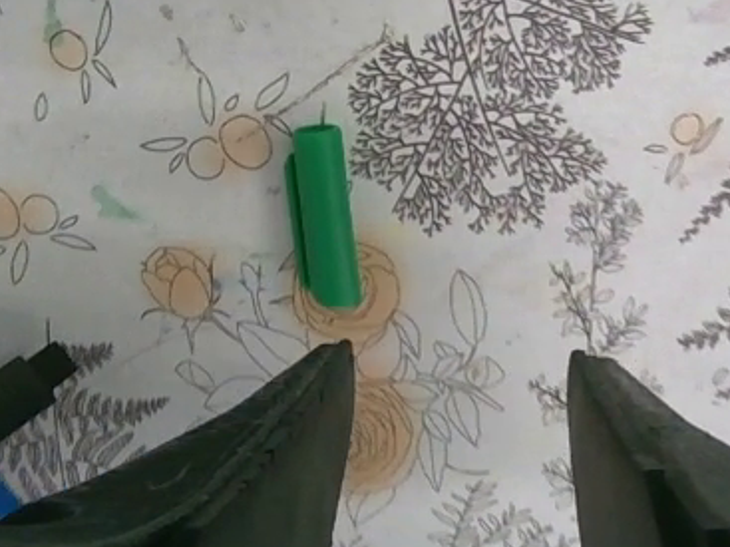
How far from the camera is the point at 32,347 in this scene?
0.724ft

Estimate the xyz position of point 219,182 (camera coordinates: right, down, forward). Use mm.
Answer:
(-33, -21, 203)

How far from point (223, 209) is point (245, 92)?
28 mm

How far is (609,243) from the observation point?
0.204 meters

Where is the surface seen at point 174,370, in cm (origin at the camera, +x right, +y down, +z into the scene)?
(-4.7, 2.4, 22.2)

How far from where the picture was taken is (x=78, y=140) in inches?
7.90

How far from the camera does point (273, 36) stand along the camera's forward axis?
0.623ft

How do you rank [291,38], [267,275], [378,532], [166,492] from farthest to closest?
[378,532]
[267,275]
[291,38]
[166,492]

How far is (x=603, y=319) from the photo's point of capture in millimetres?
212

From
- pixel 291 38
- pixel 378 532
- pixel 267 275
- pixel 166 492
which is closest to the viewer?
pixel 166 492

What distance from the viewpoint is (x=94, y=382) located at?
0.734 ft

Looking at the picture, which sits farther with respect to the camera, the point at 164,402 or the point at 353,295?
the point at 164,402

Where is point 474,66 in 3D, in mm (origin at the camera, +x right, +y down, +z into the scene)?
(25, -46, 190)

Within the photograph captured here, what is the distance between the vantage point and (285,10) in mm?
188

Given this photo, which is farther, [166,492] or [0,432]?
[0,432]

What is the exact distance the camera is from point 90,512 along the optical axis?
0.268 ft

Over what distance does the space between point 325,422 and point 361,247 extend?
8.8 centimetres

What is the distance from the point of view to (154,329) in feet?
0.714

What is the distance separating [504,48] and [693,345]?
9.1 cm

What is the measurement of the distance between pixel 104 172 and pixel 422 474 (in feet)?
0.364

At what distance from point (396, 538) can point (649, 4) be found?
154mm

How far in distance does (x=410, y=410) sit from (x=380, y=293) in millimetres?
34
